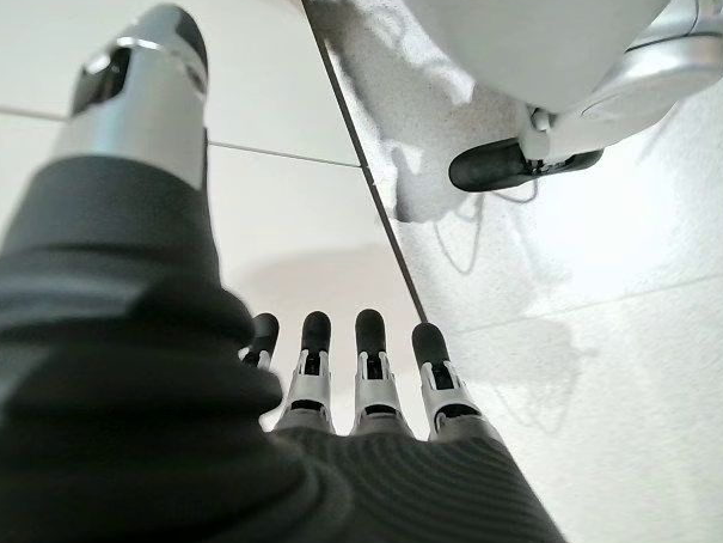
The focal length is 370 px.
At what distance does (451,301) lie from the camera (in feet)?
2.026

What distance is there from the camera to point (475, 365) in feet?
2.022

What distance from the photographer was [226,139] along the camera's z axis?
0.308 meters

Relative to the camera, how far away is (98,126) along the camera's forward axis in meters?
0.061

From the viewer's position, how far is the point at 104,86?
0.066 m

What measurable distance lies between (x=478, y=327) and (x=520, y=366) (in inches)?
3.03

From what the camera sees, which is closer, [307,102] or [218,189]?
[218,189]

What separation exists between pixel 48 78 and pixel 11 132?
0.044 m

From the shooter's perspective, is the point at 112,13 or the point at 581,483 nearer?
the point at 112,13

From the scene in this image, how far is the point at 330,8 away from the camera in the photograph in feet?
2.003

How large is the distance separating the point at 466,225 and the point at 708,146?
278 millimetres

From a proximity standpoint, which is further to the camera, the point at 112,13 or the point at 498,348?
the point at 498,348

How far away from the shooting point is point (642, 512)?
1.836ft

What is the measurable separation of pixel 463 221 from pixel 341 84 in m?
0.305

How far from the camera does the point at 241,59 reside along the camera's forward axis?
36.4 cm

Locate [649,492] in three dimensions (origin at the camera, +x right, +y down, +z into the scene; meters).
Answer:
(0.372, 0.285, 0.557)

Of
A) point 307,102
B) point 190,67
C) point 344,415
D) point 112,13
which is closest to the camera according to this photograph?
point 190,67

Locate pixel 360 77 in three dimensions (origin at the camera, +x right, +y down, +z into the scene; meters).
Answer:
(-0.003, -0.319, 0.611)

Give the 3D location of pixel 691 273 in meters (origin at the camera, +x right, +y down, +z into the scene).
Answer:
(0.402, 0.000, 0.515)

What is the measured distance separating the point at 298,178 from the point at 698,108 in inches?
18.84

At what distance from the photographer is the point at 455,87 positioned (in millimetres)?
563

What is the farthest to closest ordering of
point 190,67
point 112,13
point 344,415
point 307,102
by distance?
point 307,102
point 344,415
point 112,13
point 190,67

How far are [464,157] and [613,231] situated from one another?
213 millimetres
